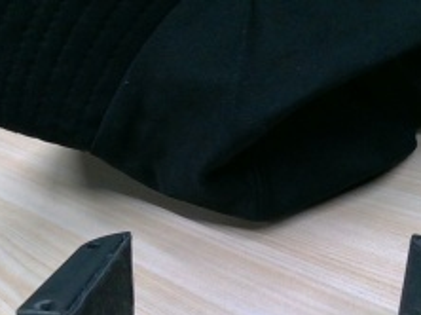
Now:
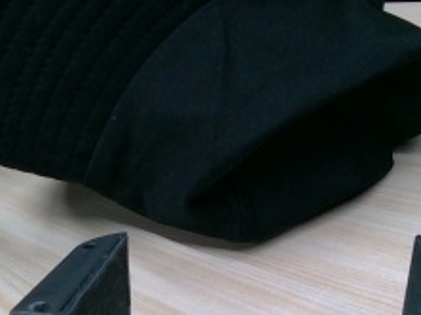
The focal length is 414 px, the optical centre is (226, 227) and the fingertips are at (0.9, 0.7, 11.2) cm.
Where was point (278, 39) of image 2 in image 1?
[309, 2]
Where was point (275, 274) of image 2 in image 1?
[291, 255]
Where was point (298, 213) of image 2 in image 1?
[317, 193]
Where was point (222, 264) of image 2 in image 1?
[235, 243]
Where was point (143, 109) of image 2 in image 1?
[158, 73]
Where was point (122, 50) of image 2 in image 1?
[138, 7]
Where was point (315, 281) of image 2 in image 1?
[332, 265]
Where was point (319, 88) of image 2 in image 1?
[350, 58]
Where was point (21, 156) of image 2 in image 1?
[25, 119]
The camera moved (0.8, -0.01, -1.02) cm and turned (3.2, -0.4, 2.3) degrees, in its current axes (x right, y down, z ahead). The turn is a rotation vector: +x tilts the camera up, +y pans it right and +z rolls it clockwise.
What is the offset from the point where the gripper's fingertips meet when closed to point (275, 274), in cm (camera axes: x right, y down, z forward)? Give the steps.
In image 1: (291, 255)
Lens distortion: small
Without the rotation = (291, 255) rotated by (-3.2, 0.4, -2.3) degrees = (296, 276)
Disparity in x = 296 - 275 = 21 px
Pixels from centre = 296 - 226 = 70 px
Depth = (focal length * move right - pixels from centre * move ahead) / disparity = (414 * 0.8 - 70 * (-1.02)) / 21 = (331.2 - (-71.4)) / 21 = 402.6 / 21 = 19.2 cm
Right of the camera = (x - centre x) * depth / focal length = (275 - 226) * 19.2 / 414 = 2.3 cm
Down from the camera = (y - centre y) * depth / focal length = (274 - 227) * 19.2 / 414 = 2.2 cm
From the fingertips = (right, down, depth) - fingertips = (2.3, 2.2, 19.2) - (0.9, 0.7, 11.2) = (1.4, 1.5, 8.0) cm
Between the fingers? no
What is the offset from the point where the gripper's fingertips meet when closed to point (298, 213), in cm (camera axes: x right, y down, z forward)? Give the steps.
In image 1: (317, 193)
Lens distortion: small
Without the rotation = (317, 193) rotated by (-3.2, 0.4, -2.3) degrees = (319, 212)
Disparity in x = 319 - 298 = 21 px
Pixels from centre = 319 - 226 = 93 px
Depth = (focal length * move right - pixels from centre * move ahead) / disparity = (414 * 0.8 - 93 * (-1.02)) / 21 = (331.2 - (-94.86)) / 21 = 426.06 / 21 = 20.3 cm
Right of the camera = (x - centre x) * depth / focal length = (298 - 226) * 20.3 / 414 = 3.5 cm
Down from the camera = (y - centre y) * depth / focal length = (213 - 227) * 20.3 / 414 = -0.7 cm
From the fingertips = (right, down, depth) - fingertips = (3.5, -0.7, 20.3) - (0.9, 0.7, 11.2) = (2.6, -1.4, 9.1) cm
Between the fingers? no
